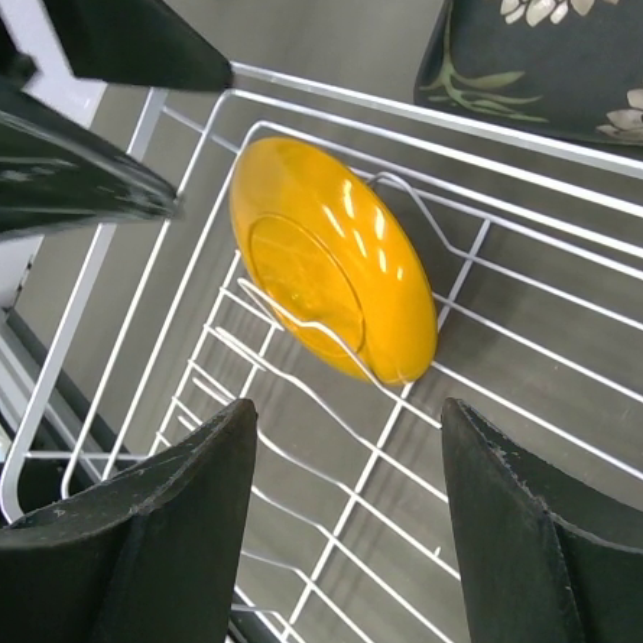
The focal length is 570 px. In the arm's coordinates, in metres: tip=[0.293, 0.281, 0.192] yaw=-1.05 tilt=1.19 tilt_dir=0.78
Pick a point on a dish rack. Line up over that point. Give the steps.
Dish rack: pixel (630, 307)
Going straight down, the gripper lands at: (537, 439)
Gap right in the picture ≈ 0.051 m
Gap up in the picture ≈ 0.063 m
Picture right, in the arm's axes = (cos(yaw), sin(yaw)) = (cos(-1.05), sin(-1.05)) = (0.498, -0.867)
Picture up, in the arm's axes = (-sin(yaw), cos(yaw)) = (0.867, 0.498)
Move = gap right × picture right + gap up × picture up = 0.051 × (0.498, -0.867) + 0.063 × (0.867, 0.498) = (0.080, -0.013) m
Target = tip + move = (0.293, 0.281) + (0.080, -0.013) = (0.373, 0.268) m
Distance to move = √(0.080² + (-0.013)²) = 0.081 m
Lined up before moving (within 0.02 m)? 0.081 ≥ 0.02, so no
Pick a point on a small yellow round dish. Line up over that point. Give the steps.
Small yellow round dish: pixel (325, 249)
Going straight down, the gripper lands at: (537, 439)
Gap right in the picture ≈ -0.064 m
Gap up in the picture ≈ 0.085 m
Picture right, in the arm's axes = (cos(yaw), sin(yaw)) = (cos(-1.05), sin(-1.05)) = (0.498, -0.867)
Picture up, in the arm's axes = (-sin(yaw), cos(yaw)) = (0.867, 0.498)
Move = gap right × picture right + gap up × picture up = -0.064 × (0.498, -0.867) + 0.085 × (0.867, 0.498) = (0.042, 0.098) m
Target = tip + move = (0.293, 0.281) + (0.042, 0.098) = (0.335, 0.379) m
Distance to move = √(0.042² + 0.098²) = 0.107 m
Lined up before moving (within 0.02 m)? 0.107 ≥ 0.02, so no
